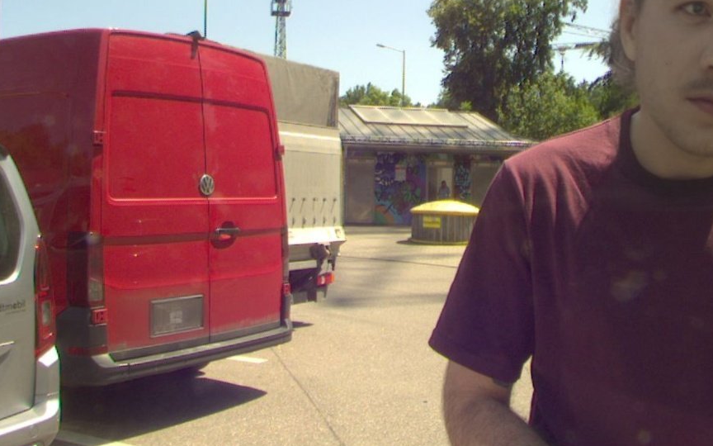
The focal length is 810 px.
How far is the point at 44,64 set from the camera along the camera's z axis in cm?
511

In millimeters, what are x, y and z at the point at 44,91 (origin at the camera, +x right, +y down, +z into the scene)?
(-2155, -818, 5088)

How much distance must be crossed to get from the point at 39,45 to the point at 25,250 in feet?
6.27

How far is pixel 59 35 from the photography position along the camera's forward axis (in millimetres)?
5095

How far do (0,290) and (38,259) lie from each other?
0.98ft

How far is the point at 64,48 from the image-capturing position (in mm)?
5044

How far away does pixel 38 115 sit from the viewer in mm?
5105

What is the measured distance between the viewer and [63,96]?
4.97 m

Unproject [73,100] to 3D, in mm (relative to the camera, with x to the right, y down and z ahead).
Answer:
(-1898, -734, 4936)

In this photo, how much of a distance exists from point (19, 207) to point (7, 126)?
1776 mm

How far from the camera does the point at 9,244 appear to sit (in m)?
3.83

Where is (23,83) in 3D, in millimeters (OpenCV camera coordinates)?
(-2339, -884, 5201)

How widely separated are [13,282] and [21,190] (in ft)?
1.44

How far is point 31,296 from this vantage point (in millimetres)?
3860

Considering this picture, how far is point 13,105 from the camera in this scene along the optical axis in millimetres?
5278

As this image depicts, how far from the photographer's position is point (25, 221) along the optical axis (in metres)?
3.85
